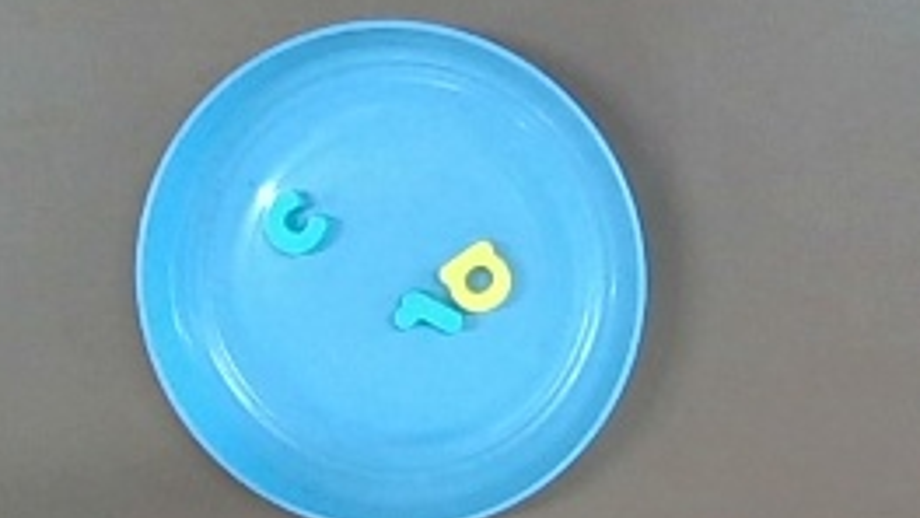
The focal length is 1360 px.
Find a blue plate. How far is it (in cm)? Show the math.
Location: (365, 152)
Edges: (138, 276), (645, 276)
Size in pixels = 645 - 138 = 507 px
Actual size ≈ 19.7 cm
Depth = focal length · actual size / size in pixels = 1360 · 19.7 / 507 = 52.8 cm
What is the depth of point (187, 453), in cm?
55.9
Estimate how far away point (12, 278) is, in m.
0.55
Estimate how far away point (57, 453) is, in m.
0.56
